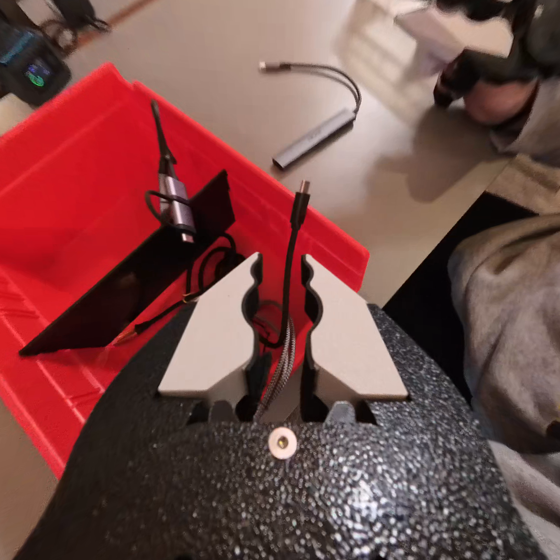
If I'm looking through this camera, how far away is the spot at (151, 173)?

Close to 29.4 centimetres.

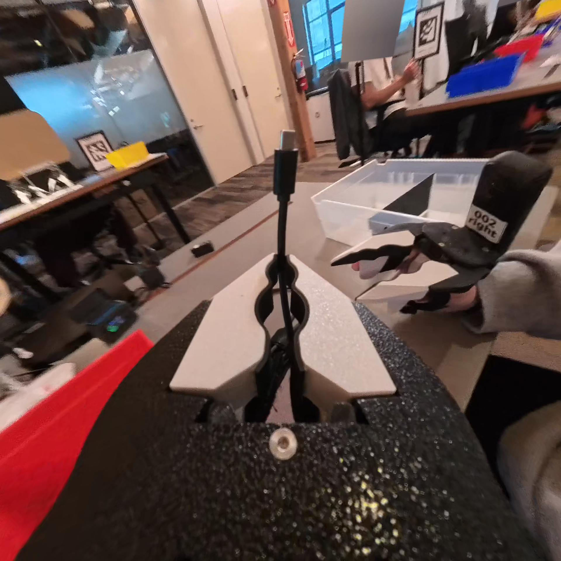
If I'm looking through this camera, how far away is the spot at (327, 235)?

Close to 54.1 centimetres.

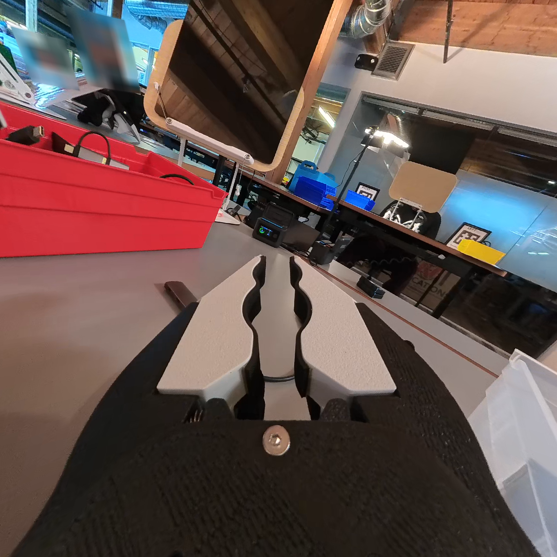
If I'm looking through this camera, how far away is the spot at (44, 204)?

Close to 20.5 centimetres.

